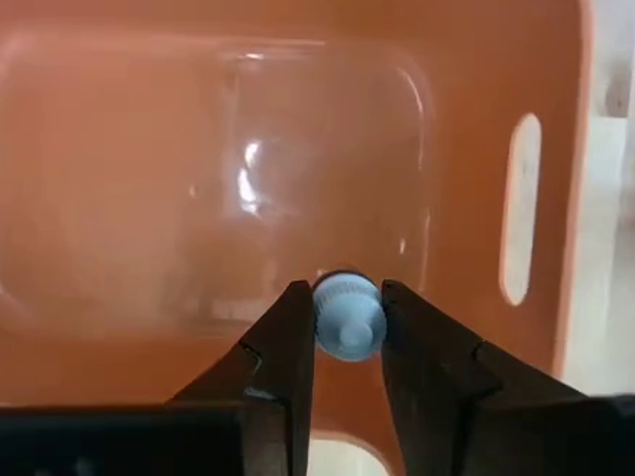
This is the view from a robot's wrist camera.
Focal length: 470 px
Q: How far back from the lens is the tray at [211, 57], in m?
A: 0.17
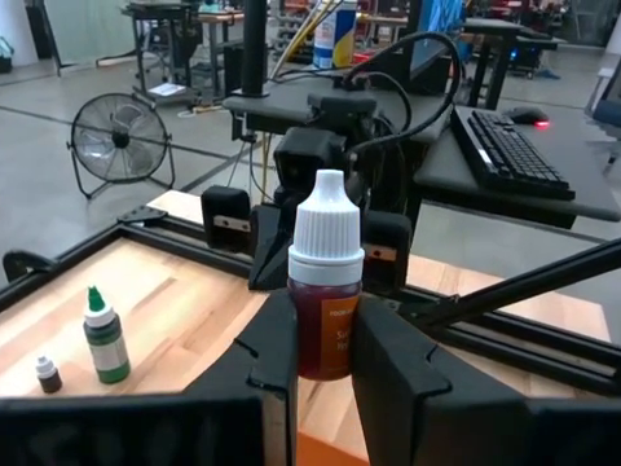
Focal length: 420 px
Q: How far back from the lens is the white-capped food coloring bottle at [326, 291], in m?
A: 0.09
